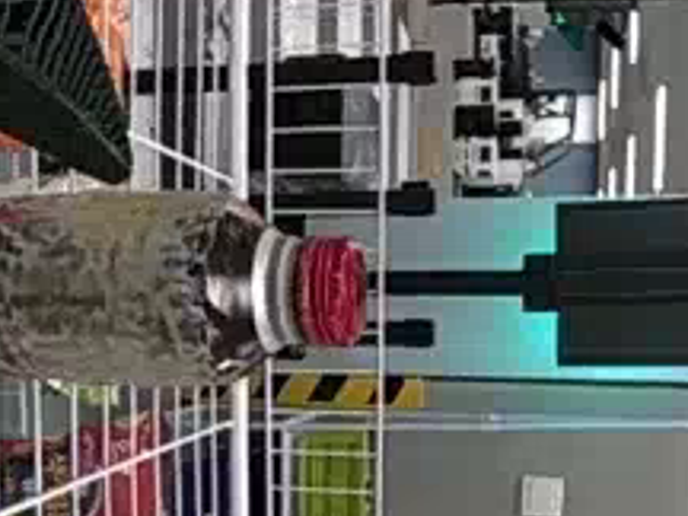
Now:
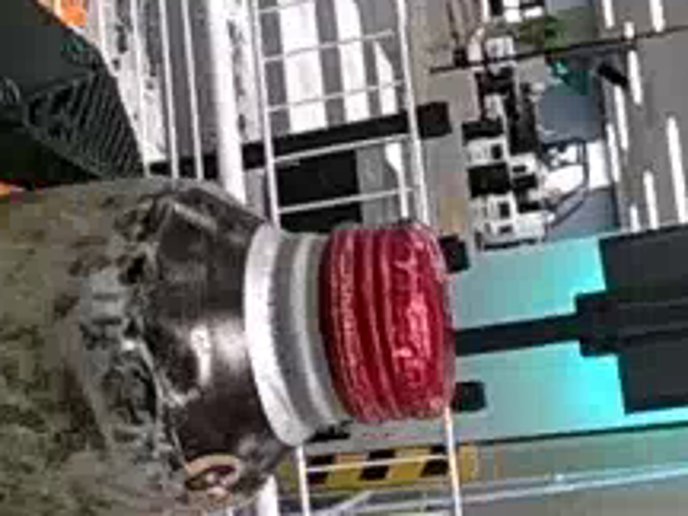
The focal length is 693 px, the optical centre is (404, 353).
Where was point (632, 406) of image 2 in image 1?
[563, 360]
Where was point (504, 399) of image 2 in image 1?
[451, 341]
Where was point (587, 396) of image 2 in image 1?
[525, 347]
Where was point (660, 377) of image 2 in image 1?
[590, 336]
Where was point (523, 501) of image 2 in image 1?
[458, 435]
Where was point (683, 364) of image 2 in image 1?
[611, 328]
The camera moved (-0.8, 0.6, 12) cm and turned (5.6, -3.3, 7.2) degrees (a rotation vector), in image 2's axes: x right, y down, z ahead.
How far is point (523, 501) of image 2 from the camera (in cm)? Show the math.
Match in image 1: (458, 435)
Lens distortion: small
Without the rotation = (458, 435) rotated by (-5.6, 3.3, -7.2) degrees = (514, 495)
Shift in x = 514 − 523 = -9 px, too small to triangulate
Depth ≈ 194.4 cm
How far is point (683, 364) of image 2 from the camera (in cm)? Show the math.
Match in image 1: (611, 328)
Lens distortion: small
Without the rotation = (611, 328) rotated by (-5.6, 3.3, -7.2) degrees = (654, 367)
Shift in x = 654 − 683 = -29 px
Pixels from centre = 654 − 404 = 250 px
Depth = (focal length × move right − pixels from centre × move ahead) / shift = (693 × (-0.8) − 250 × 12) / (-29) = (-554.4 − 3000) / (-29) = -3554.4 / (-29) = 122.6 cm
